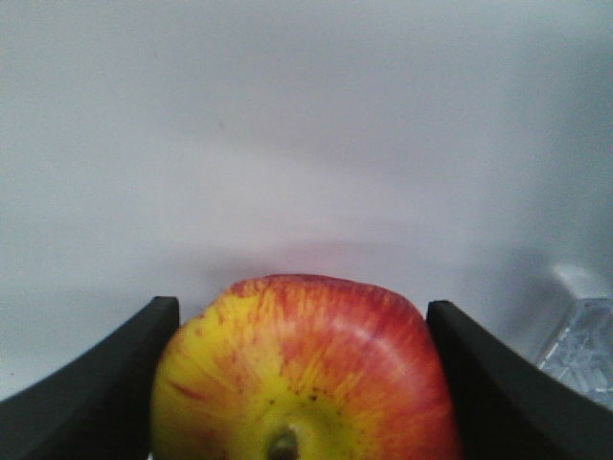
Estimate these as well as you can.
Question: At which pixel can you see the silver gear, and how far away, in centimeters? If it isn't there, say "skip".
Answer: skip

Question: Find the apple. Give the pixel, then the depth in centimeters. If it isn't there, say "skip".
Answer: x=304, y=373, 9 cm

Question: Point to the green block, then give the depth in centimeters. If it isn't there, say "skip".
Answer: skip

